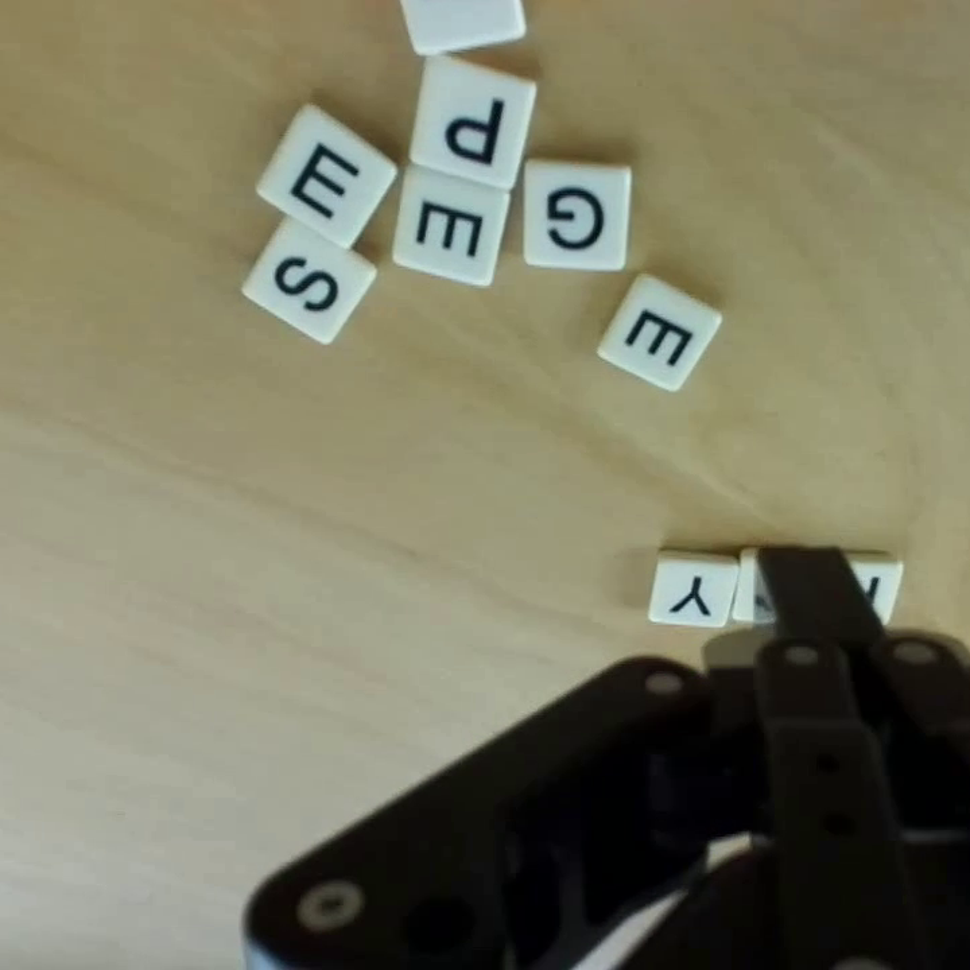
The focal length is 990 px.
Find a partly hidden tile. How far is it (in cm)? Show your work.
Location: (309, 280)
Endpoints: (284, 320), (331, 244)
Size in pixels = √((331 − 284)² + (320 − 244)²) = 89 px
Actual size ≈ 1.8 cm
Distance from the camera = focal length × actual size / size in pixels = 990 × 1.8 / 89 = 20.0 cm
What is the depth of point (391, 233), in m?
0.183
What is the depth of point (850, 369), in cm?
20.1
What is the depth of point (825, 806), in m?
0.091
